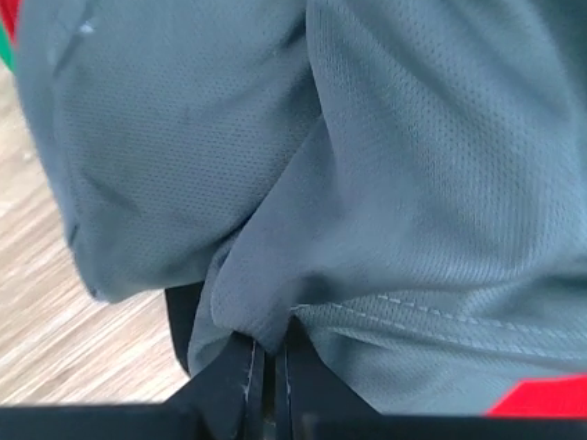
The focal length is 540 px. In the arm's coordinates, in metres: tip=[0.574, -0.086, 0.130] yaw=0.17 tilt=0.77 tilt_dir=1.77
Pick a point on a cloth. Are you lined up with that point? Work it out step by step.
Cloth: at (435, 147)
Going straight down, the gripper lands at: (280, 277)
Gap right in the image ≈ 0.033 m
Gap up in the image ≈ 0.046 m
Image right, in the arm's axes = (cos(yaw), sin(yaw)) = (cos(0.17), sin(0.17)) = (0.986, 0.169)
Image up, in the arm's axes = (-sin(yaw), cos(yaw)) = (-0.169, 0.986)
Move = gap right * image right + gap up * image up = 0.033 * (0.986, 0.169) + 0.046 * (-0.169, 0.986) = (0.025, 0.051) m
Goal = tip + move = (0.574, -0.086) + (0.025, 0.051) = (0.599, -0.035) m
Distance to move = sqrt(0.025^2 + 0.051^2) = 0.057 m
Lined up (within 0.02 m)? 0.057 >= 0.02, so no
